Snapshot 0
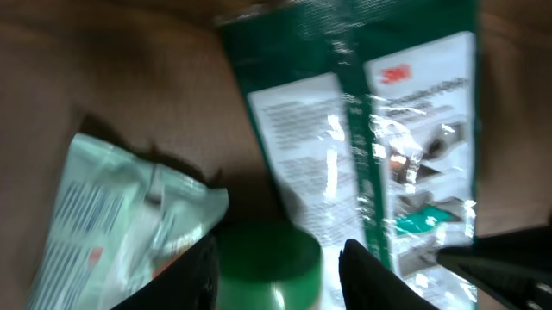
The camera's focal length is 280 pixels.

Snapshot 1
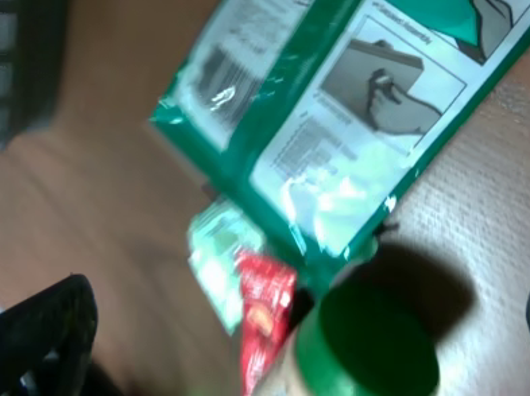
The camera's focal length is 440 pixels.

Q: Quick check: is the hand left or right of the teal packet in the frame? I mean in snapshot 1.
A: left
